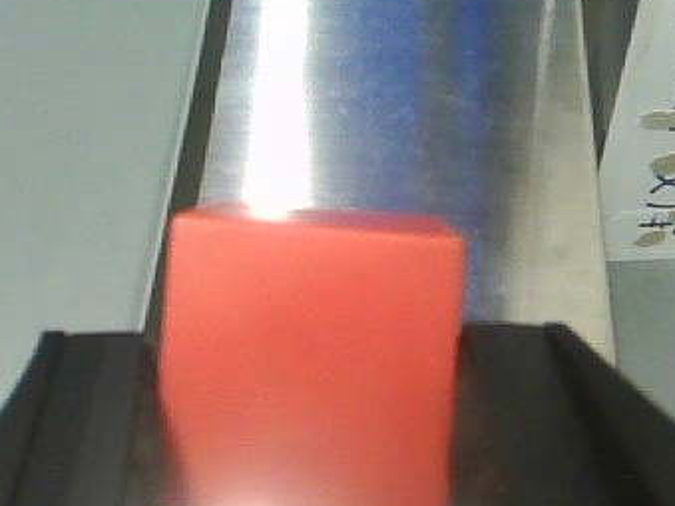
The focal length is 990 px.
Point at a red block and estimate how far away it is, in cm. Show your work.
Location: (309, 335)
Edges: (159, 359), (455, 378)
Apparent size = sqrt((455 - 159)^2 + (378 - 359)^2) = 297 px
Actual size ≈ 3.1 cm
Distance from the camera = focal length * actual size / apparent size = 990 * 3.1 / 297 = 10.3 cm
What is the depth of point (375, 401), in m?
0.102
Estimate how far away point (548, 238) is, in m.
0.315
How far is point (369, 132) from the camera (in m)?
0.345
